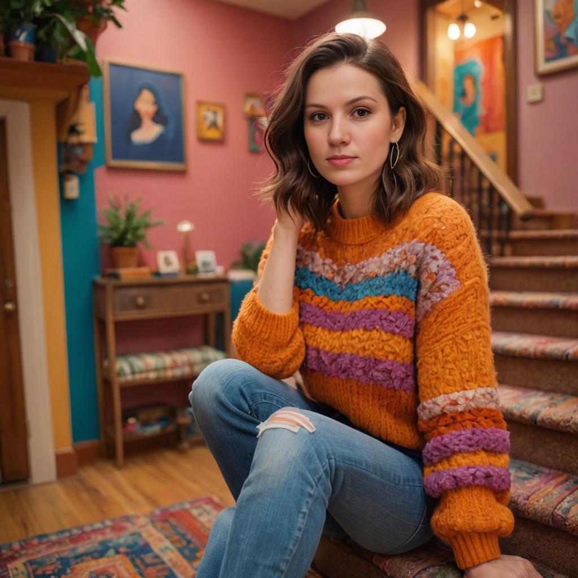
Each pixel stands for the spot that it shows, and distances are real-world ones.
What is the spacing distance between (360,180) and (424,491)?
2.07ft

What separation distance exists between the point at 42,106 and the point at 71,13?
0.55 meters

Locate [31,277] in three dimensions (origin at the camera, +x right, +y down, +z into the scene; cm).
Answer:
(-120, -5, 264)

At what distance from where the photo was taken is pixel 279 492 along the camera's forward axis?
0.88 m

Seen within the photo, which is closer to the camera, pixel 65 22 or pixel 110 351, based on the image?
pixel 65 22

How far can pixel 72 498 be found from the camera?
245 centimetres

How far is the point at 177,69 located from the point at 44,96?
110 centimetres

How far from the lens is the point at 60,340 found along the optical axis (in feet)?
9.05

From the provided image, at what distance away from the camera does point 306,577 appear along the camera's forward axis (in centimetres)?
144

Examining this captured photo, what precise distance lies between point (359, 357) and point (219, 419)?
0.31 meters

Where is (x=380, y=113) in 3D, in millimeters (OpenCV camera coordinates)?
(185, -357, 1150)

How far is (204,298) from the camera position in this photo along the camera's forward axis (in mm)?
3135

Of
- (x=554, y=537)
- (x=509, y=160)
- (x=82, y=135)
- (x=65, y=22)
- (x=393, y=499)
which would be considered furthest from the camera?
(x=509, y=160)

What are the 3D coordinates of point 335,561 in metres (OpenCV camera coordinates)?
(0.11, 0.66, 1.37)

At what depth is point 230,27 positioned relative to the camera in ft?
12.0

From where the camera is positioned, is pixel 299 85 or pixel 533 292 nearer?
pixel 299 85

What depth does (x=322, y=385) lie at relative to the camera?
1241 millimetres

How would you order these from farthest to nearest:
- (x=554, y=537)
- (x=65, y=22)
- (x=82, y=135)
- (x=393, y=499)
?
(x=82, y=135), (x=65, y=22), (x=554, y=537), (x=393, y=499)

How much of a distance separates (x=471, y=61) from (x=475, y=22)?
0.38 meters

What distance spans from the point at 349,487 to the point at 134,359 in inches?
86.3

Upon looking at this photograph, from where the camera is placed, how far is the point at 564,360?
1.70 meters

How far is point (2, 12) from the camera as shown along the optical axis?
2.16 m

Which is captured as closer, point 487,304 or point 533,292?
point 487,304
